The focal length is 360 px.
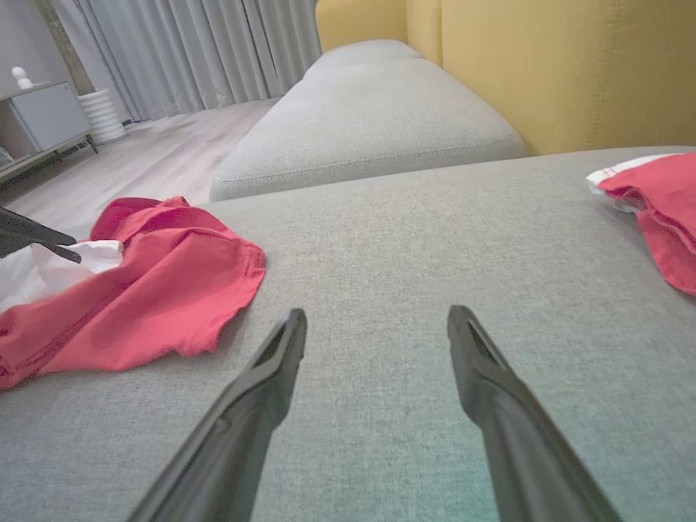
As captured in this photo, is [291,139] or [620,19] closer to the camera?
[620,19]

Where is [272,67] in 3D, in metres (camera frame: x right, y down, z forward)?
(-0.678, -1.739, 3.396)

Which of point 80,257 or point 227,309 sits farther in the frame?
point 80,257

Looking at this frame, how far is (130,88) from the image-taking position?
3.52 metres

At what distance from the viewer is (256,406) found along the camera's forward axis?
7.5cm

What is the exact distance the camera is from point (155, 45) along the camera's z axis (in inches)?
131.14

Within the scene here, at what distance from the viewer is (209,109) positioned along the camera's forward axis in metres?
3.58

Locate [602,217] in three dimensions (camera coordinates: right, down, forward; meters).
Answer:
(0.185, -0.032, 0.248)

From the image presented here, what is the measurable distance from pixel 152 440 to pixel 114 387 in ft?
0.16

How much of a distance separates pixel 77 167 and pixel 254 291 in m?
2.89

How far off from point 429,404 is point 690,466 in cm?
10.0

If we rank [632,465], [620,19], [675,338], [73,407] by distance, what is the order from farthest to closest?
[620,19] > [73,407] > [675,338] > [632,465]

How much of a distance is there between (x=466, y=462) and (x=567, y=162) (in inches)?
13.14

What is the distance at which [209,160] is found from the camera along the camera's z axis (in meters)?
2.06

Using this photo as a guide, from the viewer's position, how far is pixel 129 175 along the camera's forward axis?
2087mm

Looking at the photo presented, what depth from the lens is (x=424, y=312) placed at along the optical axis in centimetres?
19.7

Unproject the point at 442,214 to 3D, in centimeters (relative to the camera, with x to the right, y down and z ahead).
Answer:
(7.6, -3.7, 28.6)

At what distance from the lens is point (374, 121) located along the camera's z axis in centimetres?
66.6

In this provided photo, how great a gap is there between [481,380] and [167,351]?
0.18 m

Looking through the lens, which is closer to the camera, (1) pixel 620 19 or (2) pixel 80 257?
(2) pixel 80 257

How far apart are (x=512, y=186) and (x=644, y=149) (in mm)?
195

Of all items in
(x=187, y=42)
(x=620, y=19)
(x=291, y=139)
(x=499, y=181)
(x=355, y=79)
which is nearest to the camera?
(x=499, y=181)

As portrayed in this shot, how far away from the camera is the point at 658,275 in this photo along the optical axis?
191 millimetres
